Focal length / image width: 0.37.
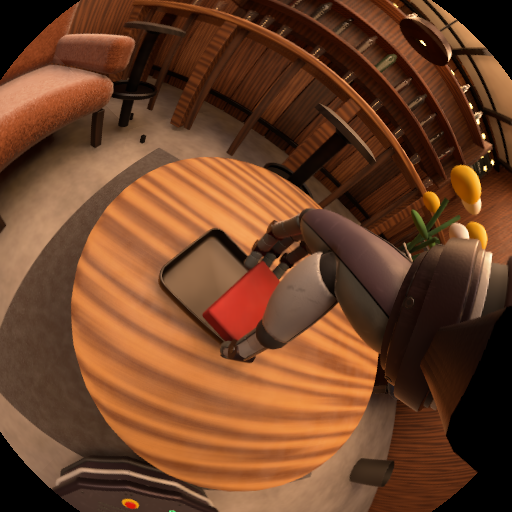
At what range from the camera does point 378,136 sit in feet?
3.523

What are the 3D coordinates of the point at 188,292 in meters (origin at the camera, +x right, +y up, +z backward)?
(-0.098, -0.053, -0.256)

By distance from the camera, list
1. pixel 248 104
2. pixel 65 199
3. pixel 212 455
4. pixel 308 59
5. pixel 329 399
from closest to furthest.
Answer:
pixel 212 455, pixel 329 399, pixel 65 199, pixel 308 59, pixel 248 104

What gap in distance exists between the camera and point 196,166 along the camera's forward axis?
386 millimetres

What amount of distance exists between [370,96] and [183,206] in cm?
227.0

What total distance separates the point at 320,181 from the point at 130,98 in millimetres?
2347

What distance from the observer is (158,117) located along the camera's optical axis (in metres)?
1.150

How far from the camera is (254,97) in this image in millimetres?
1651

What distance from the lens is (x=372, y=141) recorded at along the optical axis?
5.482 feet

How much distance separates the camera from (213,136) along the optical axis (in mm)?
1428

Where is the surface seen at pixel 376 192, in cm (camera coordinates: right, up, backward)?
(170.2, 89.7, -215.9)

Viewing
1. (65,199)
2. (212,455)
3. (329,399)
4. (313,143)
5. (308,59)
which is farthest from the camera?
(313,143)

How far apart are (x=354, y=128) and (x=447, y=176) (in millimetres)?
1262

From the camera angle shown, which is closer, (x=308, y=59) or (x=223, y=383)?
(x=223, y=383)

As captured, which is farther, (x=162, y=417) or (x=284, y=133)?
(x=284, y=133)

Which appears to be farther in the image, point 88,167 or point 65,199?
point 88,167

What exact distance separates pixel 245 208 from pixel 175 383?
362 millimetres

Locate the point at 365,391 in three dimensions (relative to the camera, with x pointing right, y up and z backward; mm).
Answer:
(312, -387, -370)

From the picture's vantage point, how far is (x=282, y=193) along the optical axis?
54.0 centimetres

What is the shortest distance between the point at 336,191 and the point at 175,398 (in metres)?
1.522

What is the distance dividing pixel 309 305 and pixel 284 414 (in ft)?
0.972

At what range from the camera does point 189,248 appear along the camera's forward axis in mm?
268

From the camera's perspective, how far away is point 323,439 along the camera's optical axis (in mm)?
240
